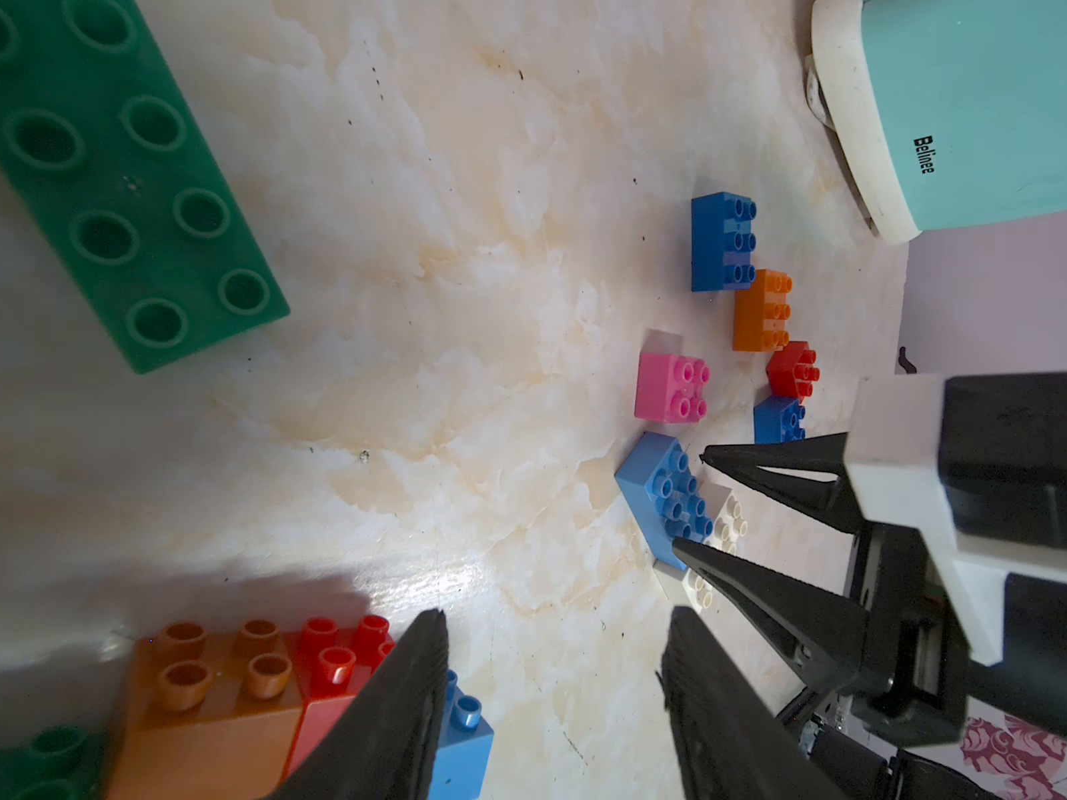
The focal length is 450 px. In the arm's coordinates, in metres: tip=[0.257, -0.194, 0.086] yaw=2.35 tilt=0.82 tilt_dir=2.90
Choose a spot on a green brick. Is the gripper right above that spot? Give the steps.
Green brick: pixel (55, 73)
Where the gripper would land: (404, 534)
Gap right in the picture ≈ -0.071 m
Gap up in the picture ≈ 0.102 m
Picture right, in the arm's axes = (cos(yaw), sin(yaw)) = (cos(2.35), sin(2.35)) = (-0.703, 0.711)
Picture up, in the arm's axes = (-sin(yaw), cos(yaw)) = (-0.711, -0.703)
Move = gap right × picture right + gap up × picture up = -0.071 × (-0.703, 0.711) + 0.102 × (-0.711, -0.703) = (-0.023, -0.122) m
Goal = tip + move = (0.257, -0.194) + (-0.023, -0.122) = (0.234, -0.316) m
Length of the move = √((-0.023)² + (-0.122)²) = 0.124 m
Lined up (within 0.02 m)? 0.124 ≥ 0.02, so no
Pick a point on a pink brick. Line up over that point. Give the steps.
Pink brick: pixel (673, 379)
Where the gripper would land: (404, 534)
Gap right in the picture ≈ 0.127 m
Gap up in the picture ≈ 0.043 m
Picture right, in the arm's axes = (cos(yaw), sin(yaw)) = (cos(2.35), sin(2.35)) = (-0.703, 0.711)
Picture up, in the arm's axes = (-sin(yaw), cos(yaw)) = (-0.711, -0.703)
Move = gap right × picture right + gap up × picture up = 0.127 × (-0.703, 0.711) + 0.043 × (-0.711, -0.703) = (-0.120, 0.060) m
Goal = tip + move = (0.257, -0.194) + (-0.120, 0.060) = (0.137, -0.134) m
Length of the move = √((-0.120)² + 0.060²) = 0.134 m
Lined up before moving (within 0.02 m)? 0.134 ≥ 0.02, so no
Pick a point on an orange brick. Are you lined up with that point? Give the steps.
Orange brick: pixel (762, 312)
Where the gripper would land: (404, 534)
Gap right in the picture ≈ 0.224 m
Gap up in the picture ≈ 0.078 m
Picture right, in the arm's axes = (cos(yaw), sin(yaw)) = (cos(2.35), sin(2.35)) = (-0.703, 0.711)
Picture up, in the arm's axes = (-sin(yaw), cos(yaw)) = (-0.711, -0.703)
Move = gap right × picture right + gap up × picture up = 0.224 × (-0.703, 0.711) + 0.078 × (-0.711, -0.703) = (-0.213, 0.104) m
Goal = tip + move = (0.257, -0.194) + (-0.213, 0.104) = (0.044, -0.090) m
Length of the move = √((-0.213)² + 0.104²) = 0.237 m
Lined up (within 0.02 m)? 0.237 ≥ 0.02, so no
